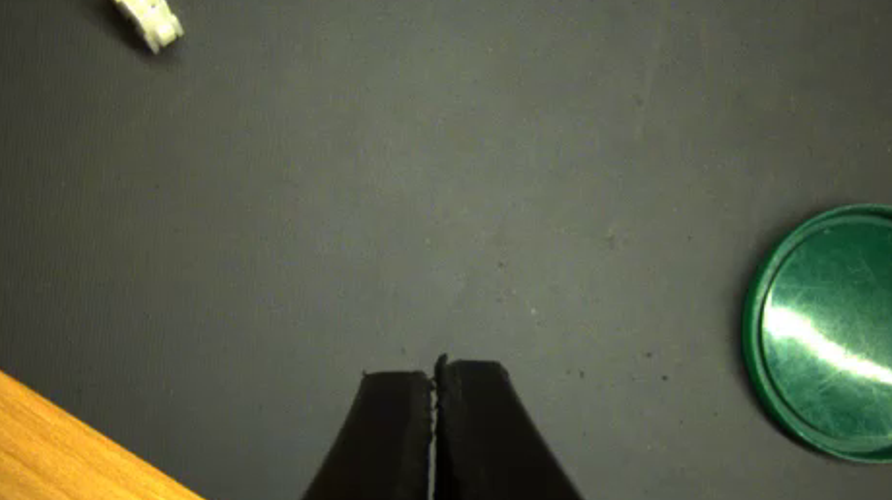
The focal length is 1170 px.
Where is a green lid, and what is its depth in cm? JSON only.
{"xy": [867, 328], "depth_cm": 38.1}
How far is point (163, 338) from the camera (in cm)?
35.3
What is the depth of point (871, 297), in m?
0.383
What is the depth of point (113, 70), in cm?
36.3
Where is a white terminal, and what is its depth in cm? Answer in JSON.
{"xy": [136, 0], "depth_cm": 34.1}
